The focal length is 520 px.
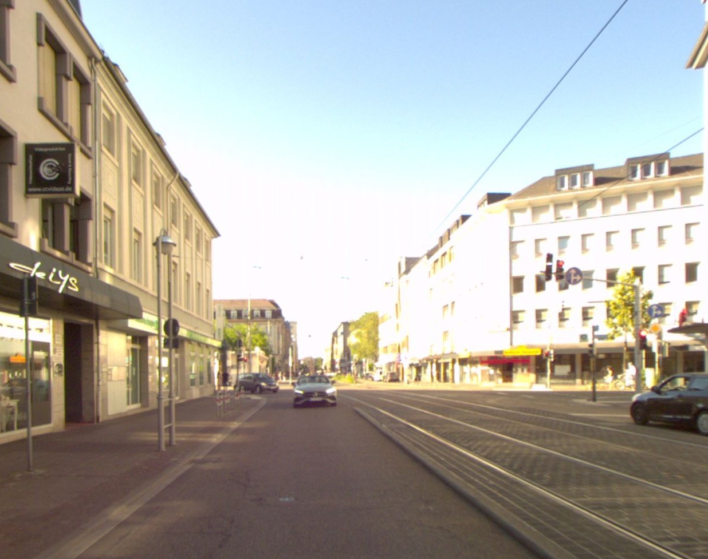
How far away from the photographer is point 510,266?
49.0 meters

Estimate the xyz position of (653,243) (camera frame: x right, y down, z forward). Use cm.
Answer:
(2358, -242, 4600)

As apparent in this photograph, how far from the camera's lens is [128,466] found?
8.62m

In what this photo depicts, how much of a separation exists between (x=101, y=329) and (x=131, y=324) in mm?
994

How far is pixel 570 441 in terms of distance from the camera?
11757mm

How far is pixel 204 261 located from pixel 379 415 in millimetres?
18852

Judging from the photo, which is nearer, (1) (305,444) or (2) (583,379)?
(1) (305,444)

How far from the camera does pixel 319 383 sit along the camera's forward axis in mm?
24624

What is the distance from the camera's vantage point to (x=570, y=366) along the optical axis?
5494 cm

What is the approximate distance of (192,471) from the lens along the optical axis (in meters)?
8.63

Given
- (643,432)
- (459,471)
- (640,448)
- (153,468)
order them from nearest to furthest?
(459,471) < (153,468) < (640,448) < (643,432)

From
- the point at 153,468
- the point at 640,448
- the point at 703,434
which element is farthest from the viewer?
the point at 703,434

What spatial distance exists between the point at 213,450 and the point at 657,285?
43.8 metres

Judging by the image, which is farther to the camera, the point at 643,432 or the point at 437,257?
the point at 437,257

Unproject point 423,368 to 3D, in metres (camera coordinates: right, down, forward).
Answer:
(9.54, 13.12, 75.97)

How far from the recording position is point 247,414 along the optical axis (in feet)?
63.6

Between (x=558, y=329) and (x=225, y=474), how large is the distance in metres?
43.4

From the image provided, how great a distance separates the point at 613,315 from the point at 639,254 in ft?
21.7

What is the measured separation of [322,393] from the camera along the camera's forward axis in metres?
21.9

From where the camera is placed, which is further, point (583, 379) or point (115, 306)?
point (583, 379)

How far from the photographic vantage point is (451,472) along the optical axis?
7833 millimetres

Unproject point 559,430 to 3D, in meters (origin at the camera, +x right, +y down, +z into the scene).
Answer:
(5.33, 4.02, 13.85)

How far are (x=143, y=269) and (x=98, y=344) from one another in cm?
579
